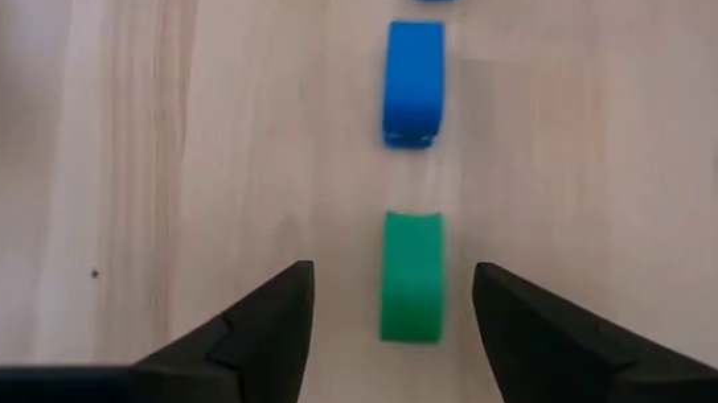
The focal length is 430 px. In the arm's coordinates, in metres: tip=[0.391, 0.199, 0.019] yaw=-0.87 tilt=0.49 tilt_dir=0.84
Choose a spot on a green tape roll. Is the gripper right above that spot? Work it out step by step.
Green tape roll: at (415, 260)
Where the gripper would land: (399, 281)
Gap right in the picture: about 0.005 m
Gap up in the picture: about 0.005 m
Picture right, in the arm's axes = (cos(yaw), sin(yaw)) = (cos(-0.87), sin(-0.87)) = (0.645, -0.764)
Picture up, in the arm's axes = (-sin(yaw), cos(yaw)) = (0.764, 0.645)
Move = gap right * picture right + gap up * picture up = 0.005 * (0.645, -0.764) + 0.005 * (0.764, 0.645) = (0.007, -0.001) m
New position = tip + move = (0.391, 0.199) + (0.007, -0.001) = (0.398, 0.198) m
Distance to move = sqrt(0.007^2 + (-0.001)^2) = 0.007 m
Lined up (within 0.02 m)? 0.007 < 0.02, so yes
